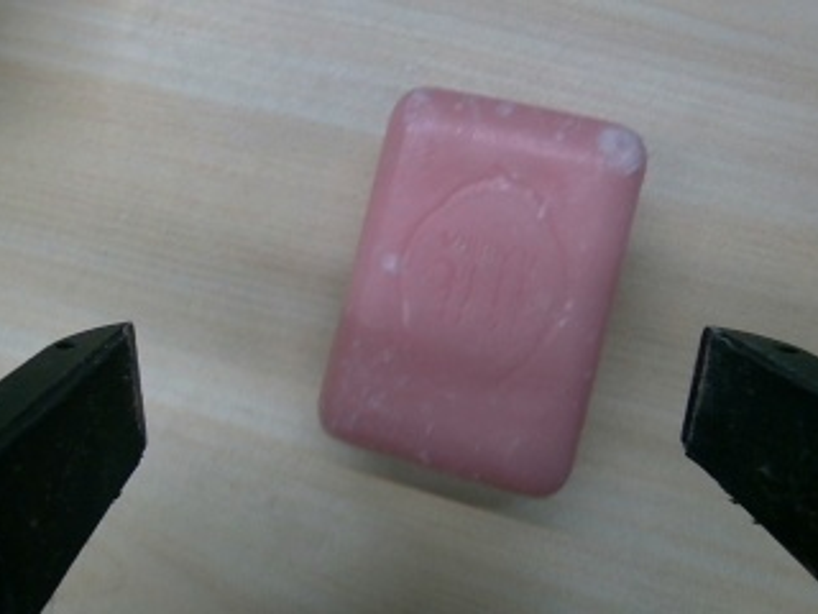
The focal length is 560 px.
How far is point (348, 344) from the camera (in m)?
0.11
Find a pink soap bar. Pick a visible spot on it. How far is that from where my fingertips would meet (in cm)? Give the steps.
Where the fingertips would meet: pixel (405, 349), depth ≈ 11.2 cm
Pink soap bar: pixel (466, 356), depth ≈ 10.7 cm
Forward = object depth - fingertip depth = 10.7 - 11.2 = -0.5 cm
Right of the fingertips ≈ 1.1 cm
Down from the fingertips ≈ 0.1 cm
Distance = sqrt(forward^2 + right^2 + down^2) = sqrt((-0.5)^2 + 1.1^2 + 0.1^2) = 1.2 cm
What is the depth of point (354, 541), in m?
0.14
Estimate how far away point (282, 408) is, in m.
0.14
